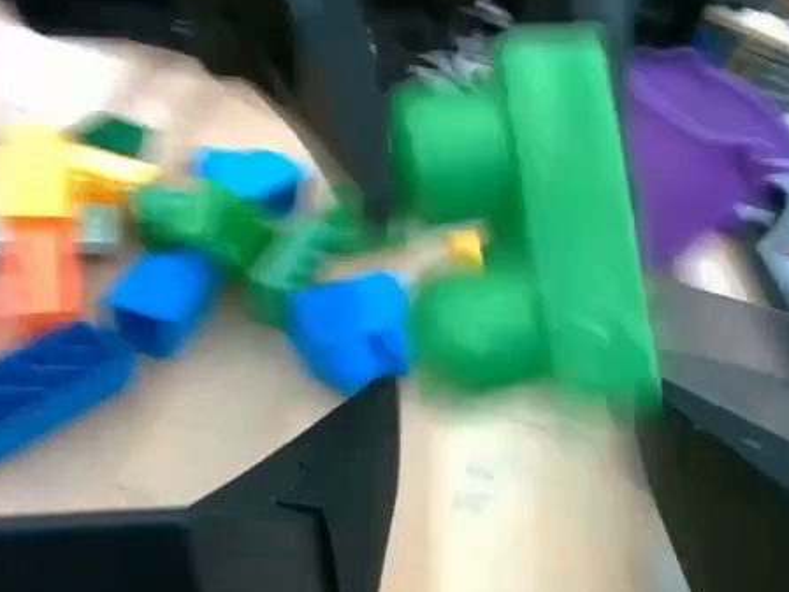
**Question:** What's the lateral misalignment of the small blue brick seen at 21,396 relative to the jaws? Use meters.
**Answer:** My estimate is 0.185 meters to the left.

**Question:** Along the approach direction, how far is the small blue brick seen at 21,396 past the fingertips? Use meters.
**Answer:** Something like 0.097 meters.

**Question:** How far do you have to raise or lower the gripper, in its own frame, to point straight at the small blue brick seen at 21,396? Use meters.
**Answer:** It's 0.055 meters down in the gripper's frame.

